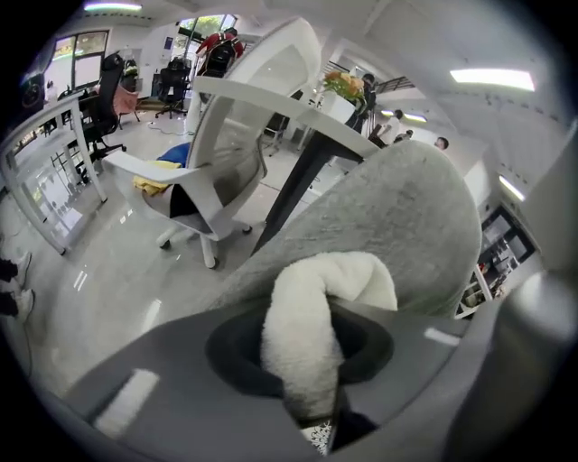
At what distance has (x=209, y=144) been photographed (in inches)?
8.95

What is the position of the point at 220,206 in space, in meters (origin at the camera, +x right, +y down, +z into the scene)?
(-0.197, -0.062, 0.351)

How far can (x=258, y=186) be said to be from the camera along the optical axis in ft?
4.05

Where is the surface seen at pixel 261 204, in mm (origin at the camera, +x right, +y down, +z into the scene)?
(-251, -198, 1096)

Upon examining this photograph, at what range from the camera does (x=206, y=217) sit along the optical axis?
1.052 ft

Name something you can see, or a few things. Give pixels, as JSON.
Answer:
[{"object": "white office chair", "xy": [225, 152]}, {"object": "cloth", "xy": [312, 339]}]

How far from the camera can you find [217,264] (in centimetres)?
66.9

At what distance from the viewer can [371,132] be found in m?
3.81

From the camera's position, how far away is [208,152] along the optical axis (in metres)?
0.24

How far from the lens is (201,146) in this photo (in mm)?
216

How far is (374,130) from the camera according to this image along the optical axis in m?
3.62

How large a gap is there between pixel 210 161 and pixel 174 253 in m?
0.64
